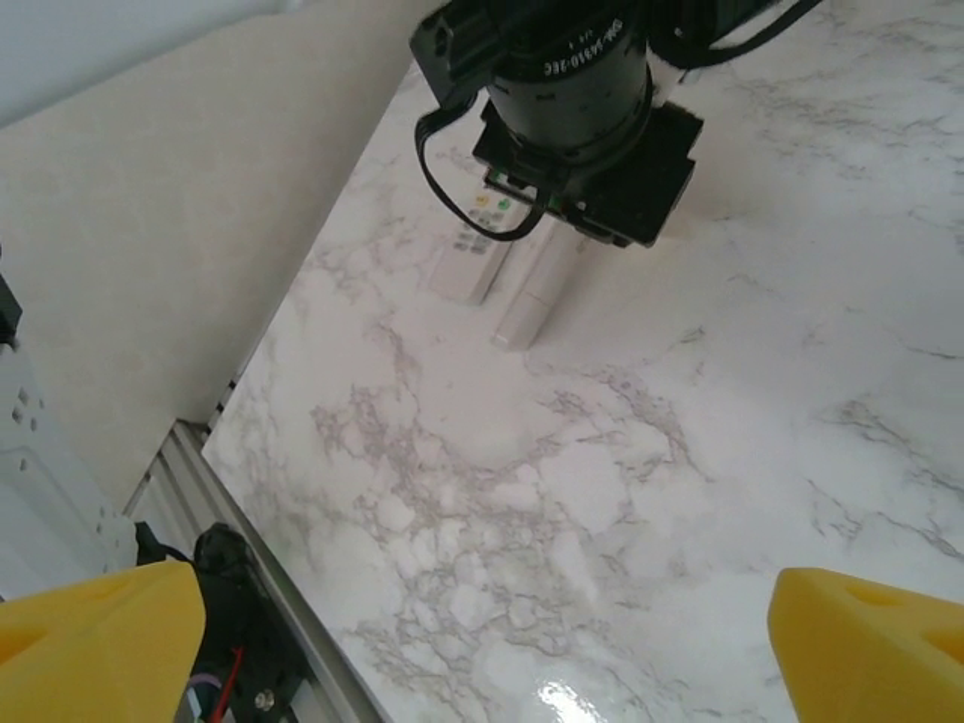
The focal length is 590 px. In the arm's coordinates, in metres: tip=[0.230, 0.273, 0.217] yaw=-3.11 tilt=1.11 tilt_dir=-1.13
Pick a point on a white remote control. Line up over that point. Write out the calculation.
White remote control: at (470, 262)
Where the gripper would land: (810, 666)
Offset right in the picture ≈ -0.157 m
Offset up in the picture ≈ 0.269 m
Picture right, in the arm's axes = (cos(yaw), sin(yaw)) = (cos(-3.11), sin(-3.11)) = (-1.000, -0.032)
Picture up, in the arm's axes = (-sin(yaw), cos(yaw)) = (0.032, -1.000)
Move = offset right * picture right + offset up * picture up = -0.157 * (-1.000, -0.032) + 0.269 * (0.032, -1.000) = (0.166, -0.264) m
New position = tip + move = (0.230, 0.273) + (0.166, -0.264) = (0.396, 0.009) m
Distance to move = sqrt(0.166^2 + (-0.264)^2) = 0.312 m
Lined up already (within 0.02 m)? 0.312 >= 0.02, so no
